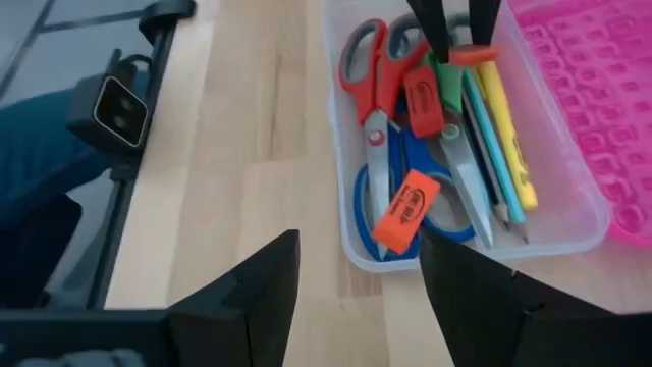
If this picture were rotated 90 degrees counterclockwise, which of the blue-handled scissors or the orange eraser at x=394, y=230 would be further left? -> The blue-handled scissors.
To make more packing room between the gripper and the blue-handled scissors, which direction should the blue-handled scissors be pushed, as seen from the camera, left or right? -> Right.
